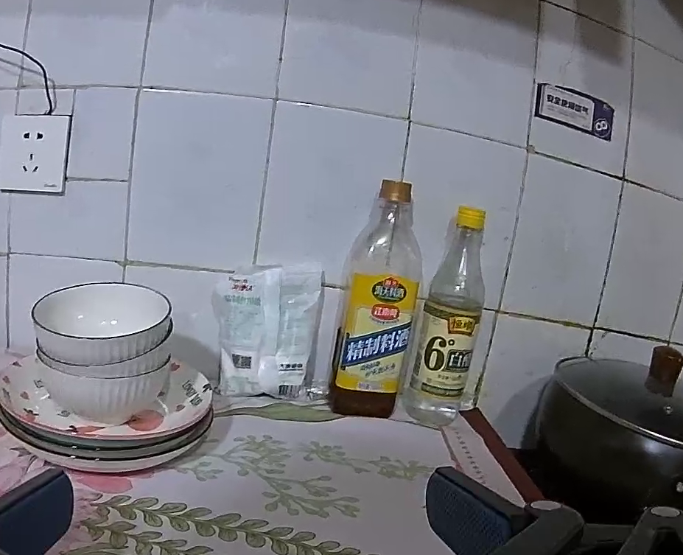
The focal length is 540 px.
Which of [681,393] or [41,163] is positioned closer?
[681,393]

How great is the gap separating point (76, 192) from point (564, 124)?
0.599 m

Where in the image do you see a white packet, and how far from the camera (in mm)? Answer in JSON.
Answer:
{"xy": [272, 328], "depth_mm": 601}

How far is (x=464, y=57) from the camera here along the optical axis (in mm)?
608

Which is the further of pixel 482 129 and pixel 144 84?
pixel 482 129

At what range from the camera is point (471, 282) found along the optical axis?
0.613m

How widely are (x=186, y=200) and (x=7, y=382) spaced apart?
28.2 centimetres

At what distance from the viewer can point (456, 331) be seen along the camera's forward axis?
60.4cm

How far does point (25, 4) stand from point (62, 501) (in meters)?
0.642

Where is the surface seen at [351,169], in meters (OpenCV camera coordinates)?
(0.014, -0.123, 0.619)

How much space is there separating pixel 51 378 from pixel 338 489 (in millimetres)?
263

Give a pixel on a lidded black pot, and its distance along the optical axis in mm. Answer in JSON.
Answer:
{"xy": [639, 420], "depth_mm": 448}

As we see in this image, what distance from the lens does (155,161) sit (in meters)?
0.586

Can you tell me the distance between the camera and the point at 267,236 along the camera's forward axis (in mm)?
621

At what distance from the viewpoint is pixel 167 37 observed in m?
0.558

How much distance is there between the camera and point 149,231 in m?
0.601

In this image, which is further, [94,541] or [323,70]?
[323,70]

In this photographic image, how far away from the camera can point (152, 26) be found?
0.553 meters

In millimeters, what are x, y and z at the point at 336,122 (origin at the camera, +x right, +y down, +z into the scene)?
(-2, -175, 605)
